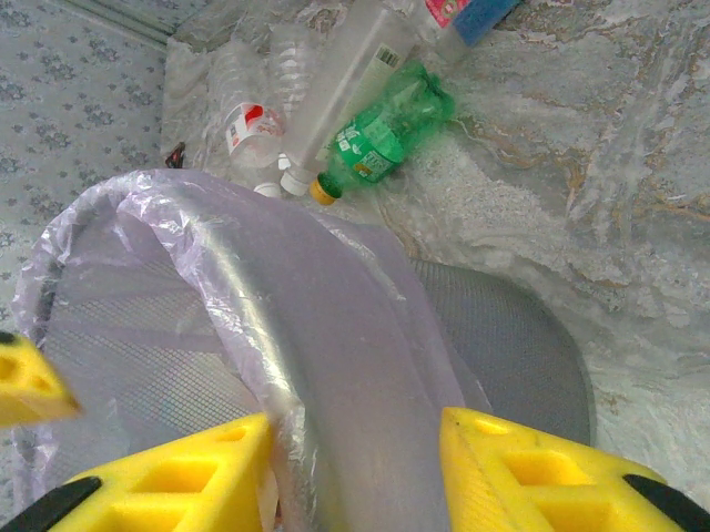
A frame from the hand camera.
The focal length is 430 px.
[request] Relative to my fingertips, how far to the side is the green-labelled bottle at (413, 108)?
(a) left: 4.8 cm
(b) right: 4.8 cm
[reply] (b) right: 4.8 cm
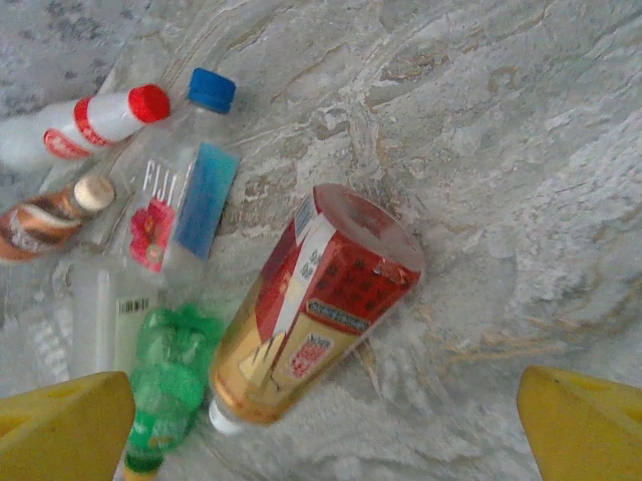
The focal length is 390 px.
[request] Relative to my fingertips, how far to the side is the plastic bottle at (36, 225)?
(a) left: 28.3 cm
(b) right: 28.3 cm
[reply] (a) left: 28.3 cm
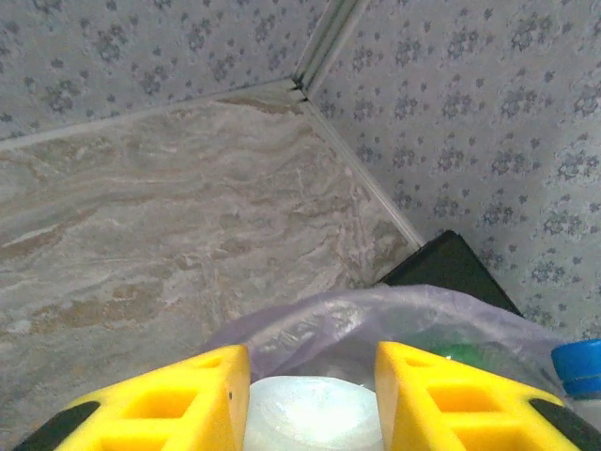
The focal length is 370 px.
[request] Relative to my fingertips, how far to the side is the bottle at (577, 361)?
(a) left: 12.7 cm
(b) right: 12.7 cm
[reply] (b) right: 12.7 cm
